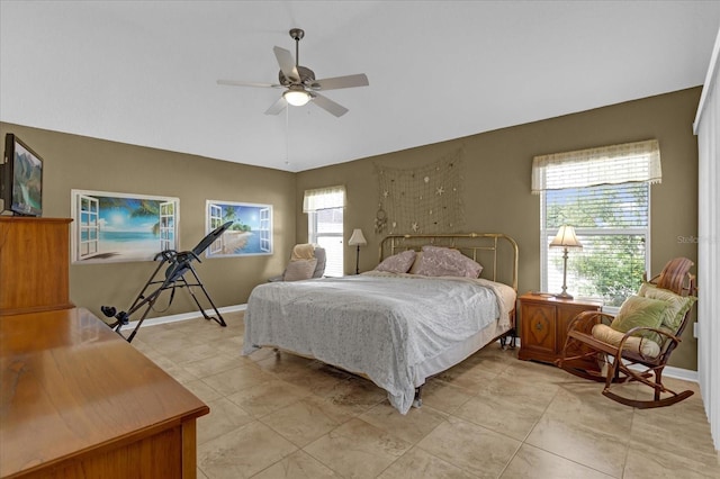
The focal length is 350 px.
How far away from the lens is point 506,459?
2006 mm

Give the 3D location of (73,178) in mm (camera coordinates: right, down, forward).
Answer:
(-3555, -761, 4402)

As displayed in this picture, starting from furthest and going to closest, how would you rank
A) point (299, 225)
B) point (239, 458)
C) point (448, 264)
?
point (299, 225)
point (448, 264)
point (239, 458)

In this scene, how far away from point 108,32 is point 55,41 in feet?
1.62

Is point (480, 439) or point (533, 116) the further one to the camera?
point (533, 116)

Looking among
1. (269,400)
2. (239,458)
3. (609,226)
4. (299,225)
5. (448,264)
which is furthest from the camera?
(299,225)

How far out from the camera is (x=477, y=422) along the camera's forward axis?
7.88ft

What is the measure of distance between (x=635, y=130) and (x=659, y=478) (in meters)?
2.95

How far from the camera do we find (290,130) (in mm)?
5004

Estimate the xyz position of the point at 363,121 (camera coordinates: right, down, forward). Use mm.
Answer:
(50, -1492, 4500)

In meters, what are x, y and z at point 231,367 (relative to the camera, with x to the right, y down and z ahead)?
(-1.23, 1.22, 3.40)

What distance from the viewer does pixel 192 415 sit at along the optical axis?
0.83 meters

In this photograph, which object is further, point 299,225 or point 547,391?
point 299,225

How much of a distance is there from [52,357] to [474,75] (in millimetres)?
3579

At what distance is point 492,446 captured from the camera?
2123mm

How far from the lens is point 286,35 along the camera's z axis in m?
2.94

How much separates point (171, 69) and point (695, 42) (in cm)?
438

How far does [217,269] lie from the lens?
5.75m

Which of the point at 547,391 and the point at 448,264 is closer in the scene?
the point at 547,391

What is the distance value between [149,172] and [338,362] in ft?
13.3

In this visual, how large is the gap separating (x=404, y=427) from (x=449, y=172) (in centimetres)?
332

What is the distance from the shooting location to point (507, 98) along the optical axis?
3.61 metres

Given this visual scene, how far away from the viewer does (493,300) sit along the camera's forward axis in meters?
3.52
